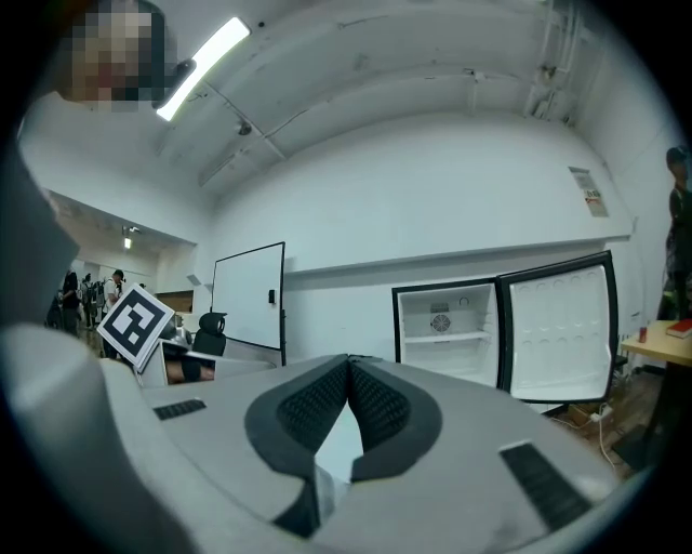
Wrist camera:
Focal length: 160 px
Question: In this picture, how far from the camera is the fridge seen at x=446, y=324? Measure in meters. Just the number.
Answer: 0.714

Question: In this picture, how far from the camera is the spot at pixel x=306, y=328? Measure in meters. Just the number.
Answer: 1.481

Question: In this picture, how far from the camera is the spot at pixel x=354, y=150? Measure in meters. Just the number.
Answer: 1.498

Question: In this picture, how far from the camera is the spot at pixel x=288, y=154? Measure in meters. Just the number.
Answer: 1.897

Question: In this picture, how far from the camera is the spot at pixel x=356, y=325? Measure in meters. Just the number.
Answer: 1.314

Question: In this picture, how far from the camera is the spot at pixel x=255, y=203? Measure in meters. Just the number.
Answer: 1.931

